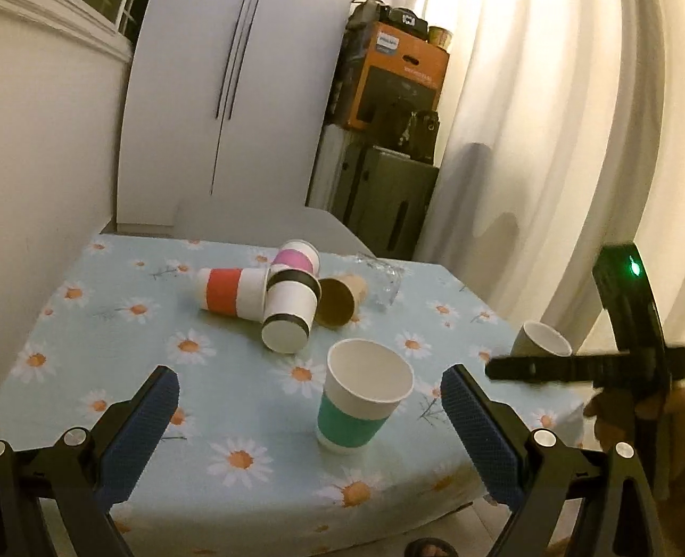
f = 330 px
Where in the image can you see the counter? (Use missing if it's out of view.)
(140, 347)
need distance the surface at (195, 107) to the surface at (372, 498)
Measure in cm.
159.9 cm
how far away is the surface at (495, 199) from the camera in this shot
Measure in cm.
110.0 cm
